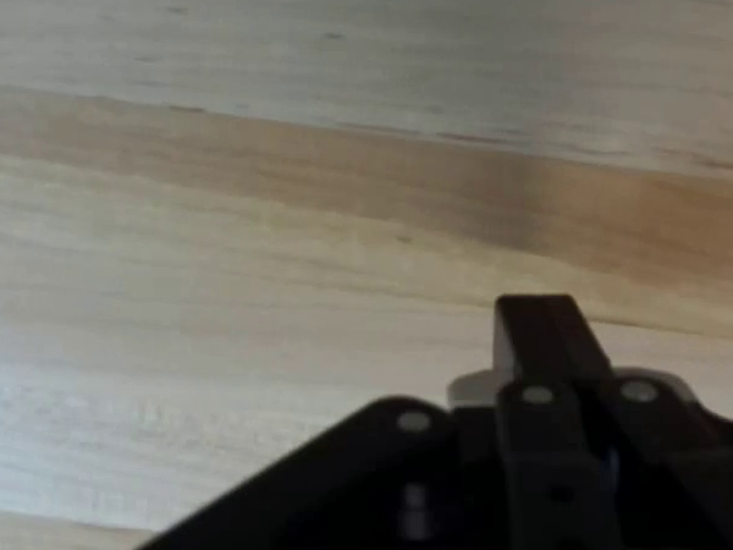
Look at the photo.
camera depth of the tabletop seen at 72,193: 181 mm
straight-line distance the spot at pixel 209,543 to the tabletop seen at 72,193: 104 mm
nearer of the spot at pixel 209,543 and the spot at pixel 582,423: the spot at pixel 209,543
camera range gap the spot at pixel 86,87 over the spot at pixel 265,546: 77 mm
